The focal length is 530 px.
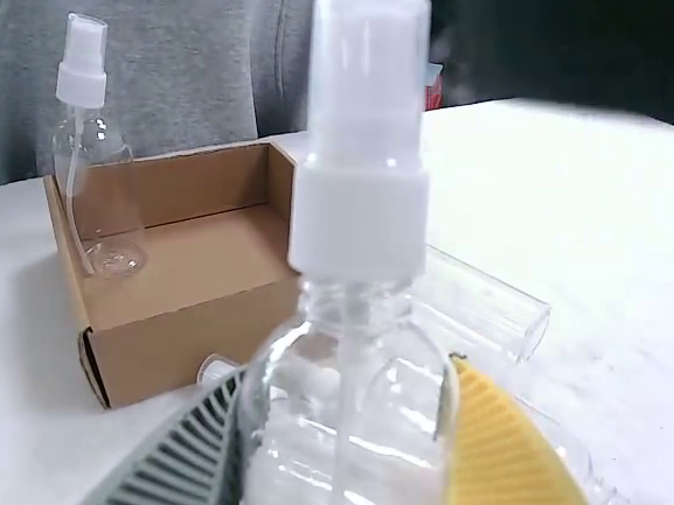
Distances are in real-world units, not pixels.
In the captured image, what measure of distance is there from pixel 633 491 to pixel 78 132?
362mm

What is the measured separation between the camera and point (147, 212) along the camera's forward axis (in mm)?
419

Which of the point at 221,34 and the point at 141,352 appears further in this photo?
the point at 221,34

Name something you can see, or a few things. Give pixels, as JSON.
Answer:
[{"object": "clear spray bottle", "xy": [349, 391]}]

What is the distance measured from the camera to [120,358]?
0.266 m

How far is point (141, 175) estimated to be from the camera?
0.399 metres

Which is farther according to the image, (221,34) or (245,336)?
(221,34)

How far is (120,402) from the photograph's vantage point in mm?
280

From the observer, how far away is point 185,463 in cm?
8.7

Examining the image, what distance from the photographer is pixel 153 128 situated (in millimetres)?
493

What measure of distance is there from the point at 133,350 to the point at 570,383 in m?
0.254

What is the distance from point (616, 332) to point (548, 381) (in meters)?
0.075

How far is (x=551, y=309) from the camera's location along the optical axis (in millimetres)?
379

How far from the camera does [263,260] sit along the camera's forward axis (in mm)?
400

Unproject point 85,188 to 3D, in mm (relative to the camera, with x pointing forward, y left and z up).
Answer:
(337, 161, 41)

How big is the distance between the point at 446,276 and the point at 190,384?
208 millimetres

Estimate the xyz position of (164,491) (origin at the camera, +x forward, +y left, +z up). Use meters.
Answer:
(0.081, 0.027, -0.037)
